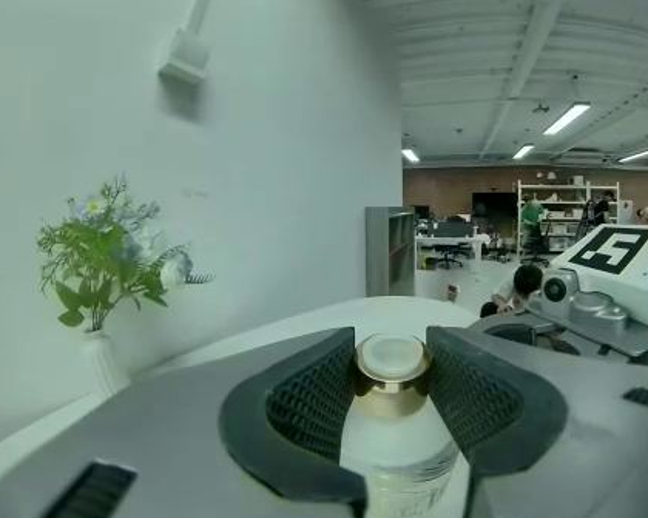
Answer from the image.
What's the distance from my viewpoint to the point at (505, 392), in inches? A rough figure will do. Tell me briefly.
From the lens, the point at (505, 392) is about 2 inches away.

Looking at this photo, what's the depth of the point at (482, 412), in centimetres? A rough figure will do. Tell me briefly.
The point at (482, 412) sits 7 centimetres from the camera.

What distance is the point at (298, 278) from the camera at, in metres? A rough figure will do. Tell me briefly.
Looking through the camera, the point at (298, 278) is about 0.83 metres away.

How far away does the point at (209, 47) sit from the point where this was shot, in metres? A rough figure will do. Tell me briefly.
The depth of the point at (209, 47) is 0.40 metres.

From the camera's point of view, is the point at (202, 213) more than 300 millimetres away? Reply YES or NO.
YES

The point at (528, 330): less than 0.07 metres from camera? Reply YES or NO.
NO

